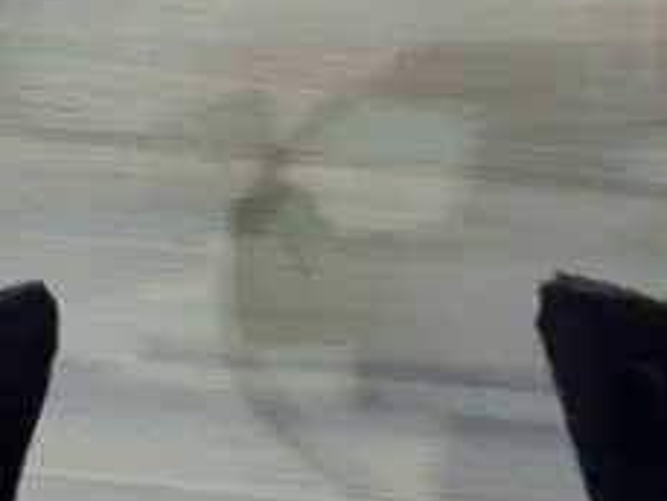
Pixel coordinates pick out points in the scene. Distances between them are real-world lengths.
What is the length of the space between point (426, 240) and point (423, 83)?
0.066m

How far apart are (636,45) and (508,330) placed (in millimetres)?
131

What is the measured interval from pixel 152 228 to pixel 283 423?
101 mm

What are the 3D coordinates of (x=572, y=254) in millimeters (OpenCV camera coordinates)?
(100, 2, 455)

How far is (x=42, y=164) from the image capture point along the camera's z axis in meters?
0.446

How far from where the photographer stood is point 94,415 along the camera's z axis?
1.505ft

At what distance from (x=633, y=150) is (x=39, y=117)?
9.84 inches

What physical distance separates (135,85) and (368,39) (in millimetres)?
99

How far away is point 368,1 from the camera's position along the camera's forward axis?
0.442m

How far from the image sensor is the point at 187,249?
452 mm

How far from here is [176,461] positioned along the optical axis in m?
0.462

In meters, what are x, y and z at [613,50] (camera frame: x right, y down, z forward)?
(0.116, -0.083, 0.446)

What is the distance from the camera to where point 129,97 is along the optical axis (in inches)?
17.48

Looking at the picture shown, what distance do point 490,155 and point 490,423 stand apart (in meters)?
0.115

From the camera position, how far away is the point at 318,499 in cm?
46.5

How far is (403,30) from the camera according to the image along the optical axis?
1.454 ft

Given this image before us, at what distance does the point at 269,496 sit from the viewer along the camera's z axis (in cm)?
46.4

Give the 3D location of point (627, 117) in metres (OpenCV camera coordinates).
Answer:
(0.122, -0.056, 0.449)
